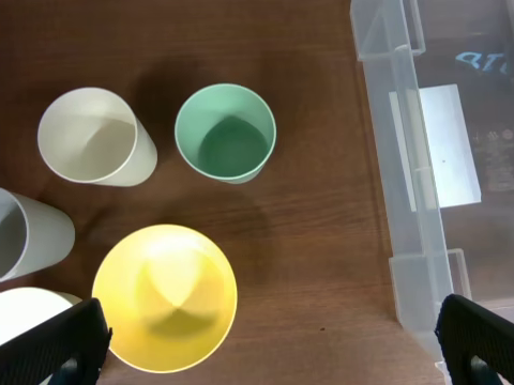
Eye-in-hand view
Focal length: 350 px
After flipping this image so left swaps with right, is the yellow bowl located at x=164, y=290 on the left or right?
Right
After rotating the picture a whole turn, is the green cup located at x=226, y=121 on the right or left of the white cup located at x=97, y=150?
Right
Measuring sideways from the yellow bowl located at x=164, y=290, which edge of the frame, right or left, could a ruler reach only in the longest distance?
Right
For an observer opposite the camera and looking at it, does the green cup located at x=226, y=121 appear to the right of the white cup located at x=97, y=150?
No
